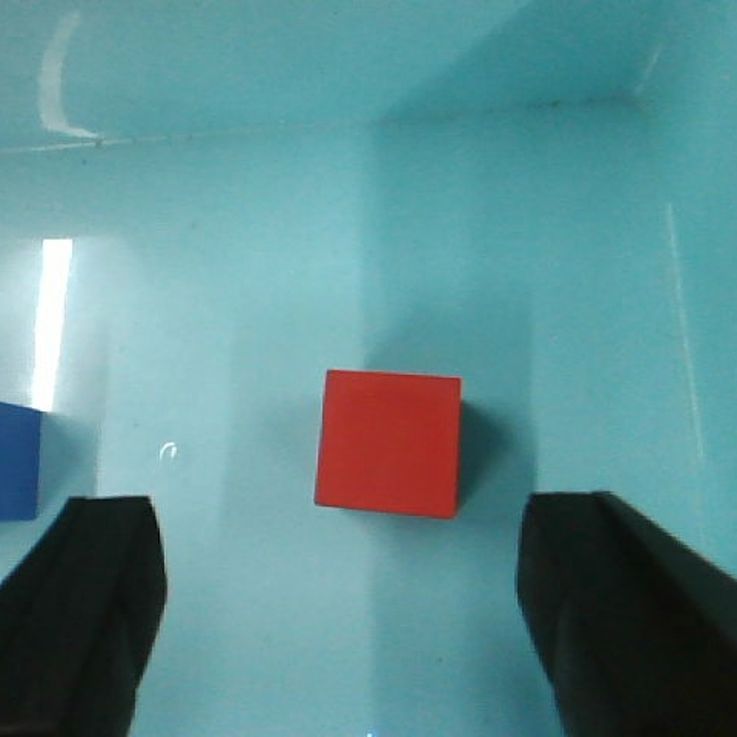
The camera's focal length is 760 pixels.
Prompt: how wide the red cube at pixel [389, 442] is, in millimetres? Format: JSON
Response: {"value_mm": 35}

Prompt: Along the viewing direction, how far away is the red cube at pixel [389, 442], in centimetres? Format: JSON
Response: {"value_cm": 19.2}

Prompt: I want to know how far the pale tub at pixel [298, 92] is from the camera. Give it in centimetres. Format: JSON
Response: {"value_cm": 23.7}

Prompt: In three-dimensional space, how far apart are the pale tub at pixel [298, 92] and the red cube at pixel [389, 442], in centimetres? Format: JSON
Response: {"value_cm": 11.6}

